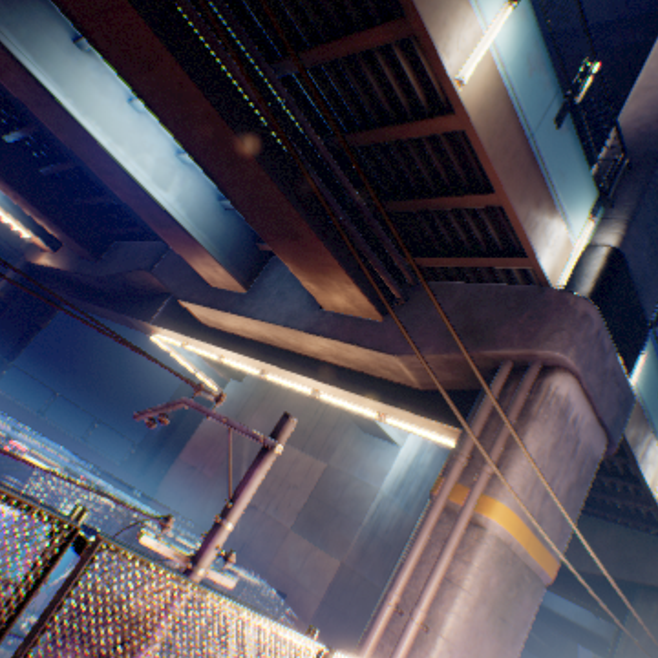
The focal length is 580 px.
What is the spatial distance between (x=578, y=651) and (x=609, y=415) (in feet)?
196

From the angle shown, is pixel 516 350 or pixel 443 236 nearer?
pixel 516 350

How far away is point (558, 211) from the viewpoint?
11.4m

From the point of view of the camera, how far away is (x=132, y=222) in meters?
23.9

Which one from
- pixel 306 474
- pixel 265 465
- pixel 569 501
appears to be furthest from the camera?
pixel 306 474

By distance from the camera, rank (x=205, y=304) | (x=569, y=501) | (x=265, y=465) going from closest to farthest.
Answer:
(x=265, y=465)
(x=569, y=501)
(x=205, y=304)

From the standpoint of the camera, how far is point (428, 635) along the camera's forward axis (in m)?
9.75

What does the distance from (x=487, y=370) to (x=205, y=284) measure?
10359 millimetres

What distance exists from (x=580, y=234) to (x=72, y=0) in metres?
10.4

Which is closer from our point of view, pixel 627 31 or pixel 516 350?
pixel 516 350

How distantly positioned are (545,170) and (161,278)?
14444mm

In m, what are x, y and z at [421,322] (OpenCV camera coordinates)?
(2.02, -0.17, 12.89)

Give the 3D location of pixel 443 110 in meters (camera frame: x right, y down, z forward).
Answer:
(1.88, -3.61, 9.45)

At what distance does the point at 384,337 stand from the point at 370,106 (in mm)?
5146

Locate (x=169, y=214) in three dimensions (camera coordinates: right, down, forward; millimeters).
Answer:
(-4307, -3101, 15478)

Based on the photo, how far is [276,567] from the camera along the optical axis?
78.2 feet

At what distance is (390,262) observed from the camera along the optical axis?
44.2 ft

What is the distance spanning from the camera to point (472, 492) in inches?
407

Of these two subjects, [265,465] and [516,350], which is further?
[516,350]

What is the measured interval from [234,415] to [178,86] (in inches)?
892

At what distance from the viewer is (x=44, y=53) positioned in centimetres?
1258

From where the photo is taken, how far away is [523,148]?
33.4ft

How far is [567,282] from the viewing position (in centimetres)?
1202
